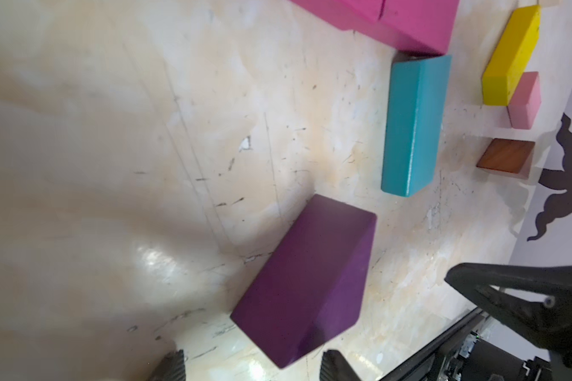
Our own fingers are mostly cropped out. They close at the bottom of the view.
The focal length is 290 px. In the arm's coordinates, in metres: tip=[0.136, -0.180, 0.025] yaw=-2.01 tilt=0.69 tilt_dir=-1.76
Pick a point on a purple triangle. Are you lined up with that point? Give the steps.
Purple triangle: pixel (306, 277)
Spot straight below the gripper: (218, 337)
Error right in the image ≈ 0.025 m
Error up in the image ≈ 0.025 m
Image right, in the arm's axes = (cos(yaw), sin(yaw)) = (cos(-2.01), sin(-2.01)) = (-0.425, -0.905)
Image up, in the arm's axes = (-sin(yaw), cos(yaw)) = (0.905, -0.425)
Move = error right × image right + error up × image up = 0.025 × (-0.425, -0.905) + 0.025 × (0.905, -0.425) = (0.012, -0.033) m
Target = tip + move = (0.136, -0.180) + (0.012, -0.033) = (0.148, -0.213) m
Distance to move = √(0.012² + (-0.033)²) = 0.035 m
Lined up (within 0.02 m)? 0.035 ≥ 0.02, so no
